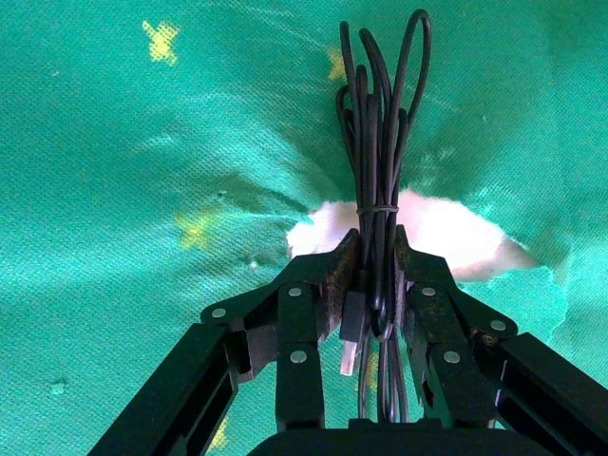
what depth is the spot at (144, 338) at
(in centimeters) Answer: 15.5 centimeters
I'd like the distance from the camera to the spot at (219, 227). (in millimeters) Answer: 157 millimeters
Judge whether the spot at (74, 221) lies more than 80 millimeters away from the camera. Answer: yes
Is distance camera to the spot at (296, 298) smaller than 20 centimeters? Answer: yes
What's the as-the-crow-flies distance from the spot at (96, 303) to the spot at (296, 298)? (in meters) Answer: 0.087 meters
